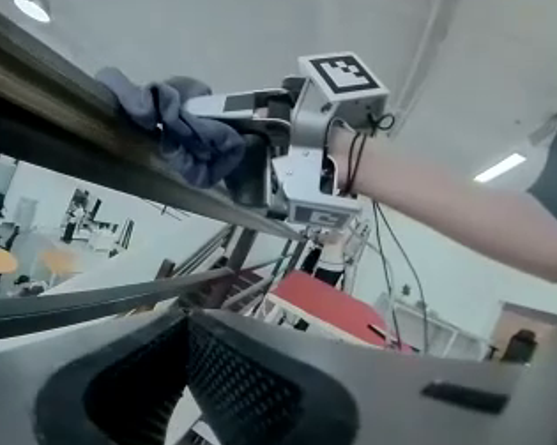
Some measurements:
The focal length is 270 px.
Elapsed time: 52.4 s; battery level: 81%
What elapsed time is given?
The elapsed time given is 52.4 s.
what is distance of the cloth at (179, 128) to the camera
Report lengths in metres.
approx. 0.2 m
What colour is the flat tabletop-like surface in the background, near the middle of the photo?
Red
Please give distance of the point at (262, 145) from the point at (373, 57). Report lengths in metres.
approx. 4.4 m
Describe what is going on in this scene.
An arm reaches in from the right with a mechanical gripper that is pressing a crumpled piece of fabric against a long beam. The setting is a bright indoor room with pale walls and ceiling lights, and various furniture and equipment stand in the background. Dark, textured gripper fingers show at the bottom of the view.
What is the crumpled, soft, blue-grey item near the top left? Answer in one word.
Cloth
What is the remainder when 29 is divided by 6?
The remainder is 5.
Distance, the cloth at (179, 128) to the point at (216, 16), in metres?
approx. 4.5 m
